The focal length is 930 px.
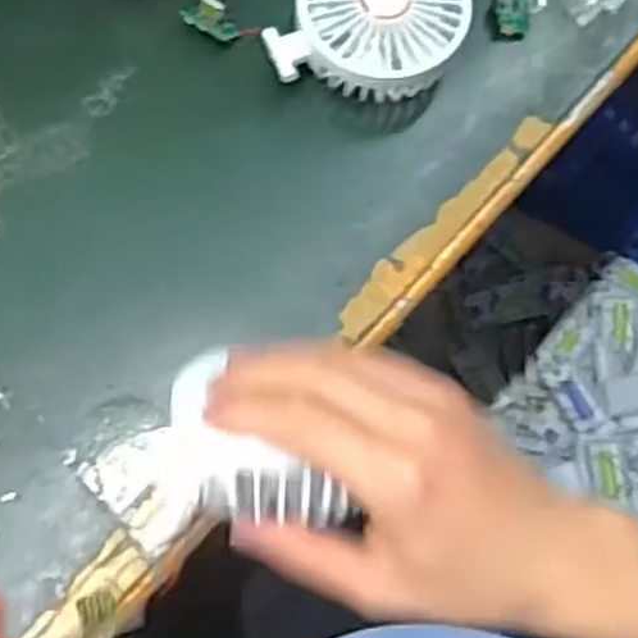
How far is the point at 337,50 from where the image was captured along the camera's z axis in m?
0.464

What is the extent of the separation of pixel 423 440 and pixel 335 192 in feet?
0.622

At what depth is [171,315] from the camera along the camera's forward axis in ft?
1.532

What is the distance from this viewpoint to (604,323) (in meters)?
1.125

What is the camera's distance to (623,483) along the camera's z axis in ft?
3.370

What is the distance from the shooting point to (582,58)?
0.507 m

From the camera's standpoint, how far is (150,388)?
0.454 meters

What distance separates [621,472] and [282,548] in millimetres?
755

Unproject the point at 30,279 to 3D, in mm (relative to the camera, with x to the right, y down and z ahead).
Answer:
(-147, -20, 465)

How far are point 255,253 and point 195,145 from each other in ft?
0.225

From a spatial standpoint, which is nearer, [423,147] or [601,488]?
[423,147]

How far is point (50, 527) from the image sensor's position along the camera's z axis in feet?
1.436

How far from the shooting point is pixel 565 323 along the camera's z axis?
113.3 centimetres

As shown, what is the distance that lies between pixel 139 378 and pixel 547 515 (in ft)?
0.671

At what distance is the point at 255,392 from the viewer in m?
0.342

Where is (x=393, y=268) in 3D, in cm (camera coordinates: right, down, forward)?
(3.8, -2.7, 47.8)

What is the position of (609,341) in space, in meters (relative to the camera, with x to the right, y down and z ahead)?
(0.336, 0.023, 1.115)

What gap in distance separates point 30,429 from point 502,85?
306mm

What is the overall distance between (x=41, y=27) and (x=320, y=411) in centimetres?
29.6
